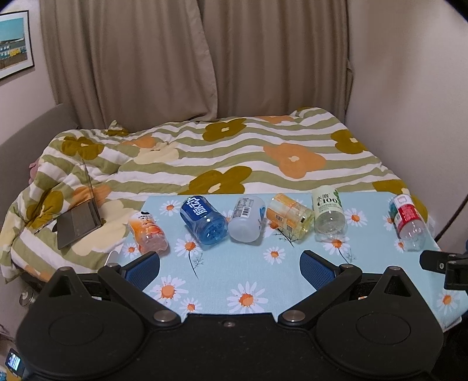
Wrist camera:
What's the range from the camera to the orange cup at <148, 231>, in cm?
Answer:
36.9 cm.
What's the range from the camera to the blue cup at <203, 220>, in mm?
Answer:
384 mm.
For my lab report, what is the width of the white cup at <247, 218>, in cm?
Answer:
5.5 cm.
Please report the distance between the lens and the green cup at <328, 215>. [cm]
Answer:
37.5 cm.
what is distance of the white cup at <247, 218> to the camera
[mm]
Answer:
380 mm.
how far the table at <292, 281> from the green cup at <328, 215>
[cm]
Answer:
13.7 cm.
